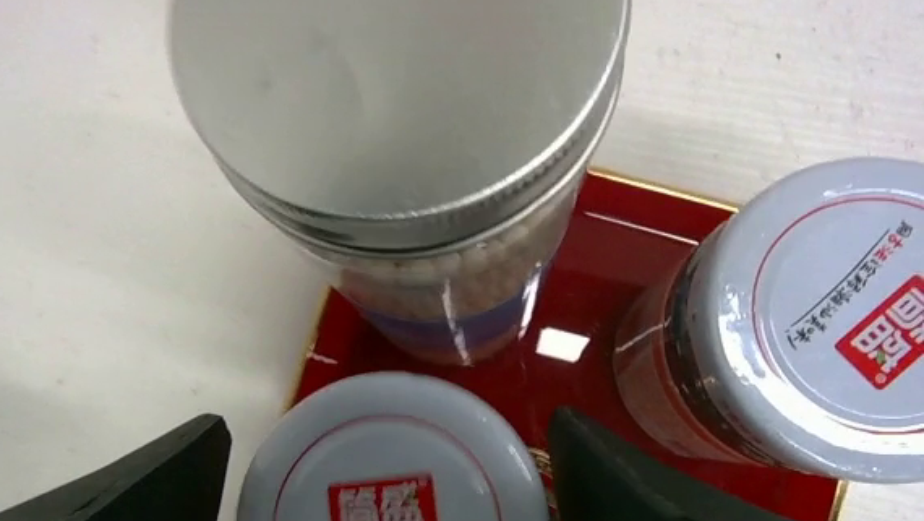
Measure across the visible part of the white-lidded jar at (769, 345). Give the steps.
Actual span ~ 5.3 cm
Edges: (769, 189), (769, 461)
Span in the image = 461 - 189 = 272 px
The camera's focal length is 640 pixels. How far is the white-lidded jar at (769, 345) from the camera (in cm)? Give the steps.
Distance from the camera = focal length * actual span / span in the image = 640 * 5.3 / 272 = 12.5 cm
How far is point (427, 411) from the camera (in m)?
0.123
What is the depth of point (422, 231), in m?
0.077
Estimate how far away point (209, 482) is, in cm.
13.6
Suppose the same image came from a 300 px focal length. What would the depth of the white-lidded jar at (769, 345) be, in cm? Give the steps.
Distance from the camera = focal length * actual span / span in the image = 300 * 5.3 / 272 = 5.8 cm
